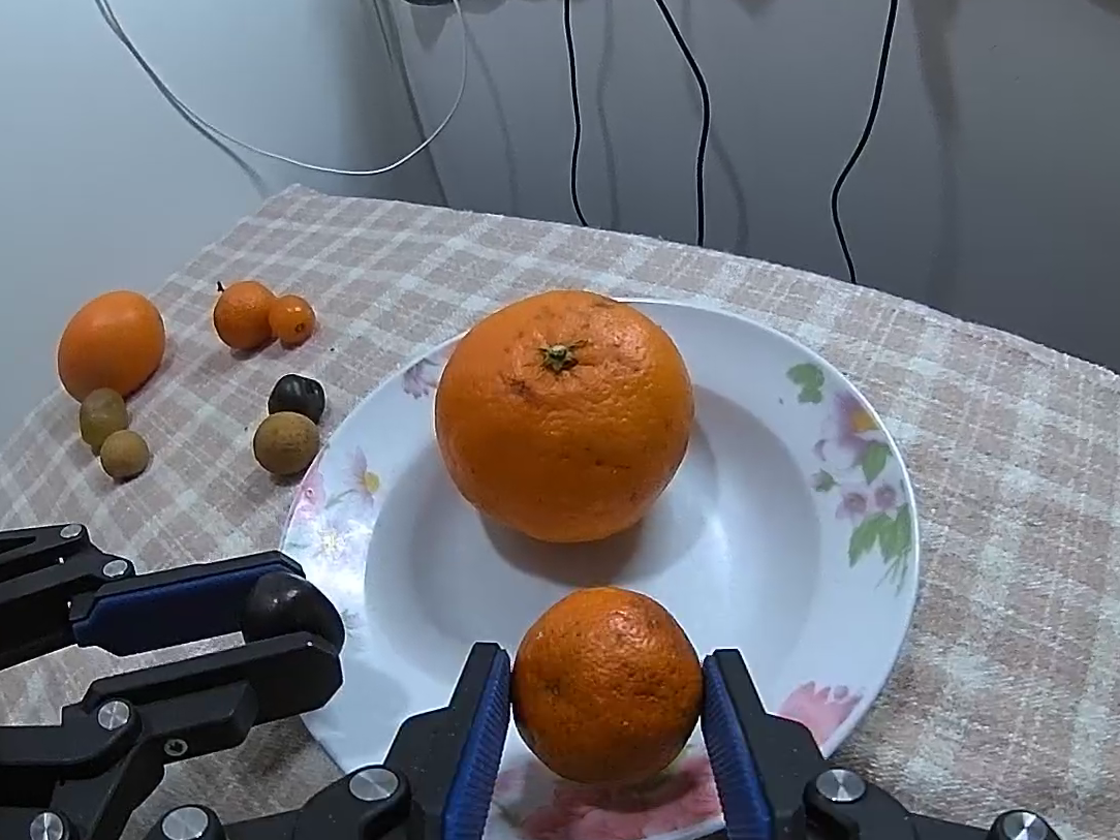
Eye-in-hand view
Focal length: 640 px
Prompt: If the bigger orange @ (111,343) and the large orange @ (563,415) were packed into a tray keeping their left-to-right order from the photo, which end would the bigger orange @ (111,343) go in, left or right?
1. left
2. right
Response: 1. left

Prompt: Select true or false: the dark chestnut-like fruit @ (284,603) is to the right of the bigger orange @ (111,343).
1. false
2. true
Response: 2. true

